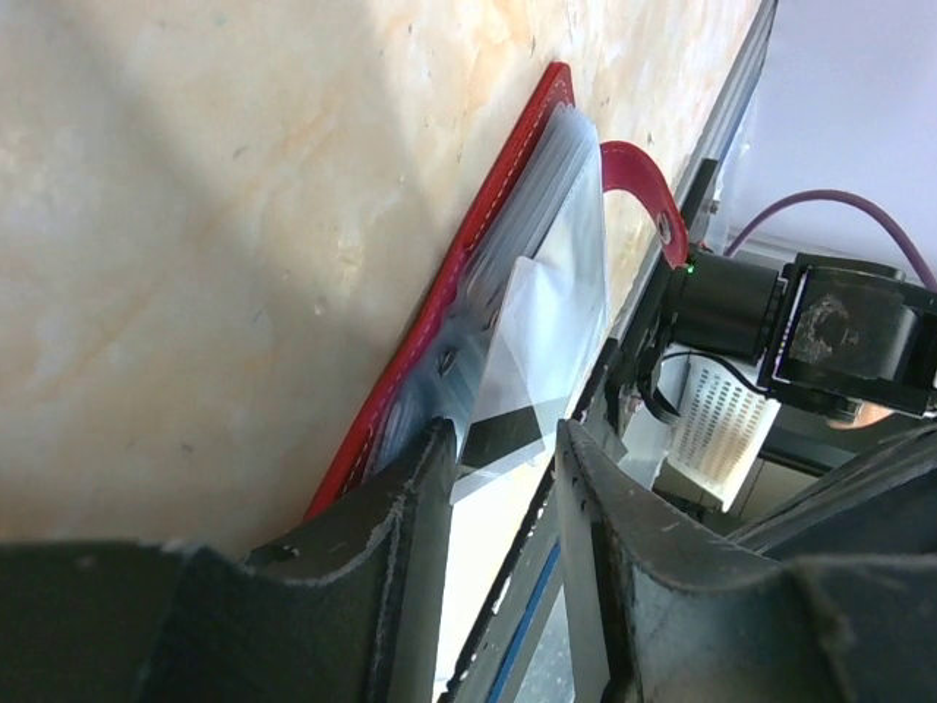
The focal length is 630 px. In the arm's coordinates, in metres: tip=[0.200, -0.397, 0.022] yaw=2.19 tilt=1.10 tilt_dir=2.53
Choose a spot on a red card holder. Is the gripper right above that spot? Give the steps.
Red card holder: pixel (630, 172)
Going straight down, the gripper lands at: (493, 431)
Offset right in the image ~ 0.083 m
Offset up in the image ~ 0.041 m
Image right, in the arm's axes = (cos(yaw), sin(yaw)) = (cos(2.19), sin(2.19)) = (-0.580, 0.814)
Image up, in the arm's axes = (-sin(yaw), cos(yaw)) = (-0.814, -0.580)
Move = offset right * image right + offset up * image up = 0.083 * (-0.580, 0.814) + 0.041 * (-0.814, -0.580) = (-0.082, 0.044) m
Goal = tip + move = (0.200, -0.397) + (-0.082, 0.044) = (0.118, -0.353) m
Distance to move = sqrt((-0.082)**2 + 0.044**2) = 0.093 m
Lined up (within 0.02 m)? 0.093 >= 0.02, so no
